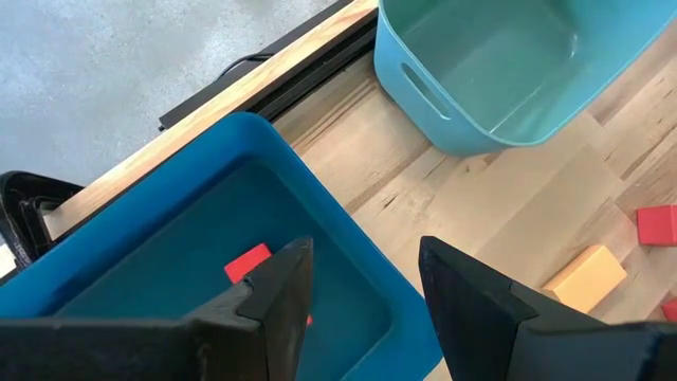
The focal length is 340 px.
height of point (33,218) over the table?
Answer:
It's 0.8 in up.
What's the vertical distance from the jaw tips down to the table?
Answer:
I'd estimate 5.9 in.
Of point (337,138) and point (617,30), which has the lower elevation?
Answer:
Point (337,138) is lower.
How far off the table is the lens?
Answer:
The camera is at 10.2 in.
